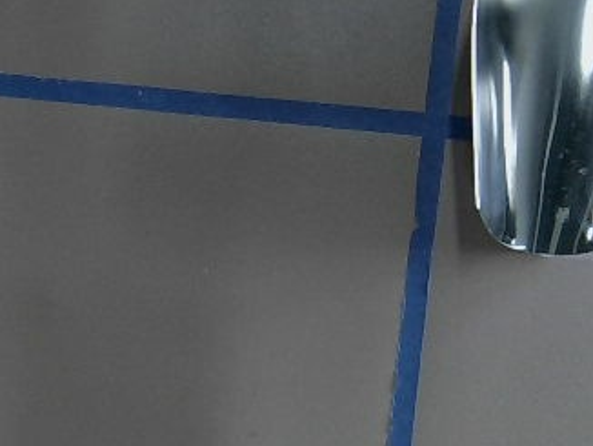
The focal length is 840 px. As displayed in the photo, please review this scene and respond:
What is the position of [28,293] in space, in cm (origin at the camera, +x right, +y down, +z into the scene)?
(-11.6, 3.1, 35.8)

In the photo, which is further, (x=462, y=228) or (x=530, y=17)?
(x=462, y=228)

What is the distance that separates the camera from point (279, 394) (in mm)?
355

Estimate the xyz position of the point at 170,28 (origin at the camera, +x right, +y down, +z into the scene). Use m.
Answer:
(-0.055, -0.083, 0.368)

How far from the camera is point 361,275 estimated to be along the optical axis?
14.16 inches

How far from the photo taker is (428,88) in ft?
1.203

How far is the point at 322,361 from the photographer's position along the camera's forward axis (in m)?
0.356

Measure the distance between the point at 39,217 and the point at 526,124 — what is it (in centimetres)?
20.6

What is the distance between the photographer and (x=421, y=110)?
36.6 centimetres

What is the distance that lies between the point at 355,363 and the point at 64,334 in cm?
12.6

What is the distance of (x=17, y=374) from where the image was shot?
0.355 m

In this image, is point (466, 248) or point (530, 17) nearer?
point (530, 17)

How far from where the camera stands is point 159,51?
0.367 metres

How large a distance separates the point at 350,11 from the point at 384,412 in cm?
17.1

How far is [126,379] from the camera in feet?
1.164

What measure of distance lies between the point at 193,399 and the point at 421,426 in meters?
0.098

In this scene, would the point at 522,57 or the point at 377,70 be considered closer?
the point at 522,57

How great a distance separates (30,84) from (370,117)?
0.147m

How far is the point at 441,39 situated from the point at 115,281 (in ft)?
0.566

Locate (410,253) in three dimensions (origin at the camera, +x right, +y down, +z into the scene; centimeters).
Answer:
(4.8, 1.3, 36.1)

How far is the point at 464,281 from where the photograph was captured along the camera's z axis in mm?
360
